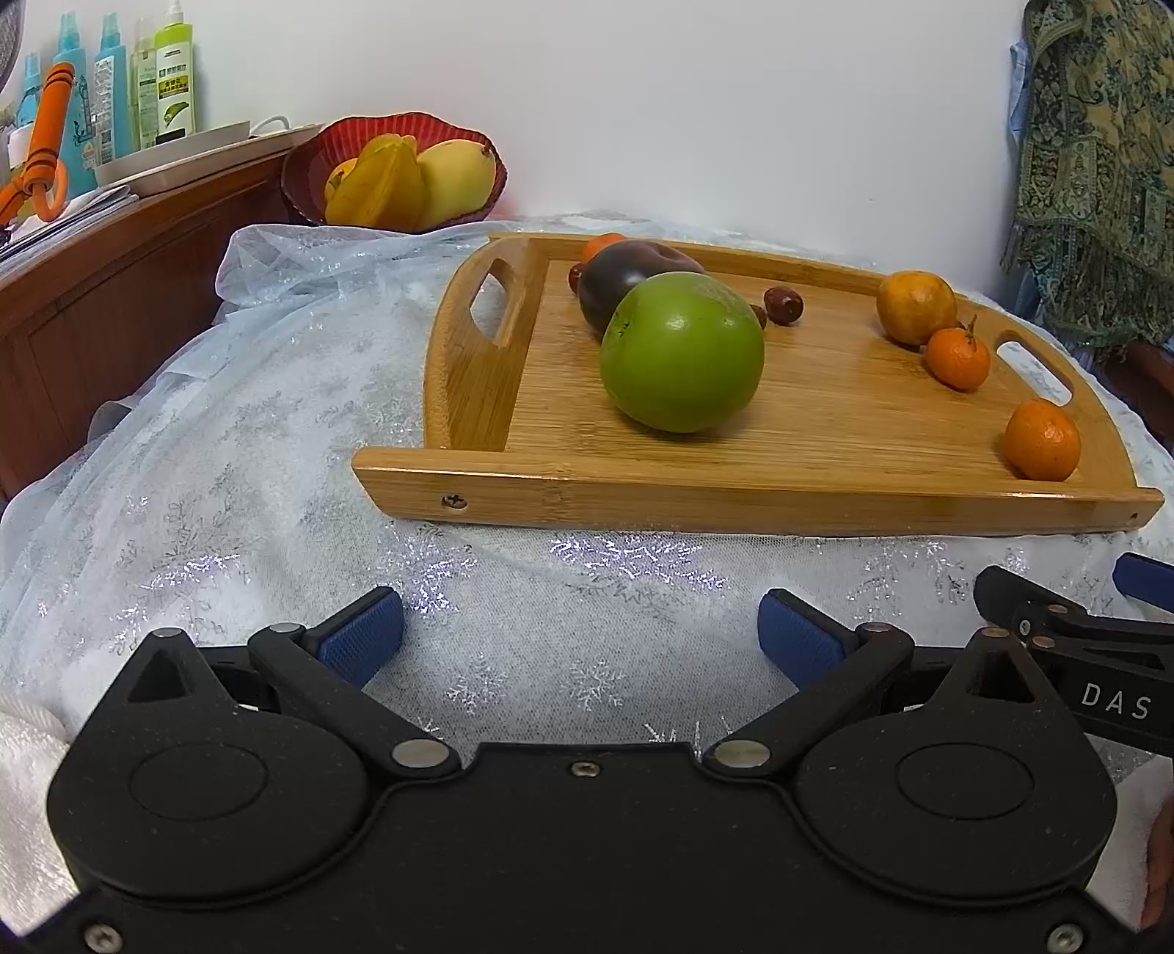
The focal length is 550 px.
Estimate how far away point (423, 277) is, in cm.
34.3
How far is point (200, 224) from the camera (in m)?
0.32
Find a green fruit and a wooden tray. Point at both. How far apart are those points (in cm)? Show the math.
Green fruit: at (682, 352), depth ≈ 17.4 cm
Wooden tray: at (850, 442), depth ≈ 21.2 cm
Difference across the image ≈ 8.5 cm
Depth difference = 21.2 - 17.4 = 3.8 cm
Straight-line distance = √(difference across the image² + depth difference²) = √(8.5² + 3.8²) = 9.3 cm
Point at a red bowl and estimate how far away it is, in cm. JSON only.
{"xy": [312, 160], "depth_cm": 42.9}
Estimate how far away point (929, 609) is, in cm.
15.4
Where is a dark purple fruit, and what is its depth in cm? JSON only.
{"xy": [625, 263], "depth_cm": 23.5}
